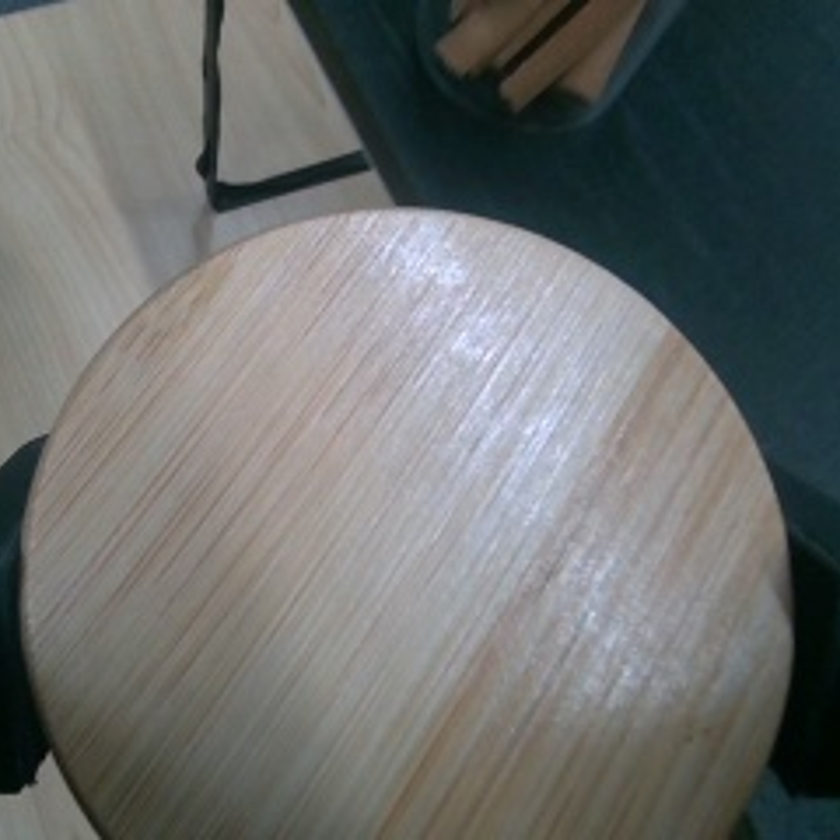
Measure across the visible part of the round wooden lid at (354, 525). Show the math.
Actual span ~ 7.3 cm
Edge pixels: (26, 525), (782, 525)
Apparent span = 782 - 26 = 756 px
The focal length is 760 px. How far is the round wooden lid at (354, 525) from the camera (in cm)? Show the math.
Depth = focal length * actual span / apparent span = 760 * 7.3 / 756 = 7.3 cm
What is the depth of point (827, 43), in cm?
24.5
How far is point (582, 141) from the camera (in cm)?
22.2
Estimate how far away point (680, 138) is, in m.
0.23
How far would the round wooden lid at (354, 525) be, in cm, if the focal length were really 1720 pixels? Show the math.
Depth = focal length * actual span / apparent span = 1720 * 7.3 / 756 = 16.6 cm
